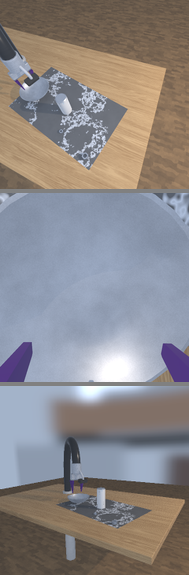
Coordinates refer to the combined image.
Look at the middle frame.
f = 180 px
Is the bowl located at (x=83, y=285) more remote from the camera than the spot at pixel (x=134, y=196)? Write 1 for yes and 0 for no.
1
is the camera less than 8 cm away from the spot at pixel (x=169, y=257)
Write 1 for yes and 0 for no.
0
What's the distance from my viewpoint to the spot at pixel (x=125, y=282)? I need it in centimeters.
Around 15.7 cm.
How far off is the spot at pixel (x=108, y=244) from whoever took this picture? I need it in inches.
Depth: 5.6 in.
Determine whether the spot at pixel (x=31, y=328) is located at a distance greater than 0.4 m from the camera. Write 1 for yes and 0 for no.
0
